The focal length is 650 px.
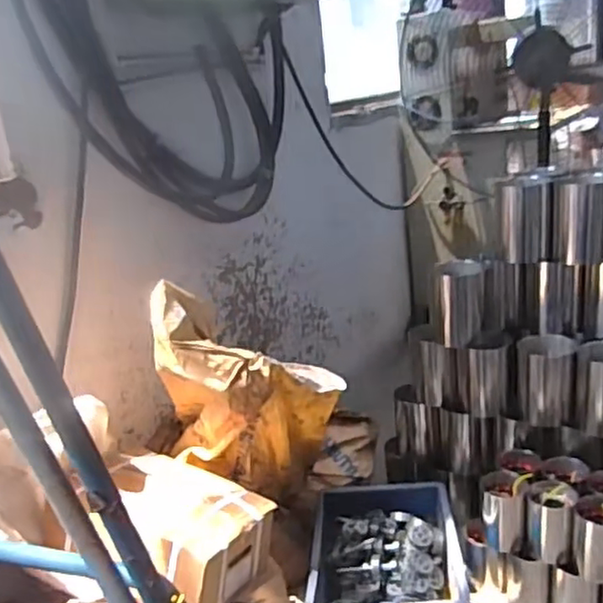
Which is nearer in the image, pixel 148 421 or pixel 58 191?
pixel 58 191

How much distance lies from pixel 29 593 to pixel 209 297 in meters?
0.76

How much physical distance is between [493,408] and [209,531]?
67.2 centimetres

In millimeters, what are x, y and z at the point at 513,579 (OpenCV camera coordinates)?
(418, 550, 1240)

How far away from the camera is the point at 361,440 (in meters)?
1.55

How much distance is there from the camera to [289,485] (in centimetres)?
133.8

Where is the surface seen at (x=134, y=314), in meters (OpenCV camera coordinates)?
(-0.363, 0.031, 1.433)

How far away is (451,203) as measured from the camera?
2.41 meters

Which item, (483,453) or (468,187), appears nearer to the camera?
(483,453)

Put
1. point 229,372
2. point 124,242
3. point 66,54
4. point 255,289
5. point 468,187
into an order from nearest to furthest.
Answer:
point 229,372, point 66,54, point 124,242, point 255,289, point 468,187

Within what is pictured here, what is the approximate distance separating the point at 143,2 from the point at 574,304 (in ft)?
3.44

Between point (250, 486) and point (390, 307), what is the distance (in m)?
1.33

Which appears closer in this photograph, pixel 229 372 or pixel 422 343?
pixel 229 372

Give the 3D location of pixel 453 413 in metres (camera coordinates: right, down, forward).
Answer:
(0.341, 0.254, 1.444)

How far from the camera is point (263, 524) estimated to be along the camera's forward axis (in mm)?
1150

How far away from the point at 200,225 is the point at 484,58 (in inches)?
58.09

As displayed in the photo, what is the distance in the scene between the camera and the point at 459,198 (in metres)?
2.39

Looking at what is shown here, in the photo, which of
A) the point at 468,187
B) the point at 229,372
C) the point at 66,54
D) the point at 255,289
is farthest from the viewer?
the point at 468,187

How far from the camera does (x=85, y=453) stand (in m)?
0.56

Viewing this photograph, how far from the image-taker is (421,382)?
147.6 centimetres

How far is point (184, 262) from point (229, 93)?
402mm

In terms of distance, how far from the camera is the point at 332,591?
1269 mm

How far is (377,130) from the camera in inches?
90.83
